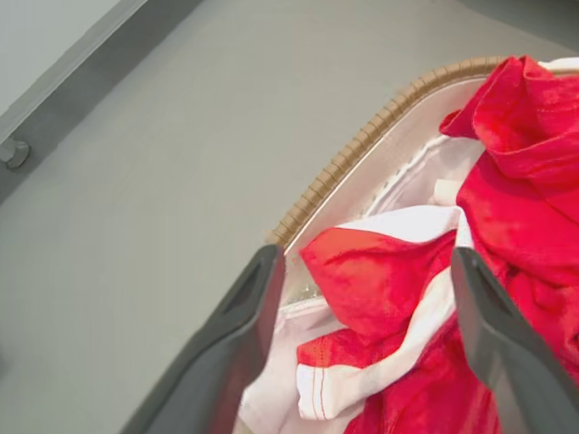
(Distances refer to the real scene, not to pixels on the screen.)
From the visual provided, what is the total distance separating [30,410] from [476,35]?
1.972ft

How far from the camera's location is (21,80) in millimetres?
514

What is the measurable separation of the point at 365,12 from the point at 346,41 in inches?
1.76

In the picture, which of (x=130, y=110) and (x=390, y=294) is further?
(x=130, y=110)

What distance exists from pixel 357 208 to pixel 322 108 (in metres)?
0.208

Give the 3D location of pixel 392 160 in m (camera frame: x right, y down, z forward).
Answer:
(0.072, -0.039, 0.283)

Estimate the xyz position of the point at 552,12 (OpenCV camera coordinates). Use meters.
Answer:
(0.272, -0.216, 0.411)

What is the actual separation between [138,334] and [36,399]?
12.6 centimetres

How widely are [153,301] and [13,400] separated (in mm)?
179

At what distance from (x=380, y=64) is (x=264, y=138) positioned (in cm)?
14.8

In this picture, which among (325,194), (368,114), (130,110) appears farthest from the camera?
(130,110)

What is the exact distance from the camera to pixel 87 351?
434 mm

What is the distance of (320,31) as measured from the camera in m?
0.506

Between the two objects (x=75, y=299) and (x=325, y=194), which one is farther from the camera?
(x=75, y=299)

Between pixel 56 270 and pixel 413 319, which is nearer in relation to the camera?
pixel 413 319

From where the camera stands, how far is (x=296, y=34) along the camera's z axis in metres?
0.515

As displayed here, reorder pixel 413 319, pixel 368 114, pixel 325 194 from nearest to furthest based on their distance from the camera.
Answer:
1. pixel 413 319
2. pixel 325 194
3. pixel 368 114

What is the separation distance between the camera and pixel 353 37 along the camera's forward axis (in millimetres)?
486

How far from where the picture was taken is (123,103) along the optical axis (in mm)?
559

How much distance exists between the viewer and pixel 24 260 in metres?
0.508

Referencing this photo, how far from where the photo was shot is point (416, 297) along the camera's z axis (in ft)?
0.765

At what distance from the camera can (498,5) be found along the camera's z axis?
0.439 metres

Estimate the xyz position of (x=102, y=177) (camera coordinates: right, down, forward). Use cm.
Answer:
(-21.1, -4.4, 52.0)
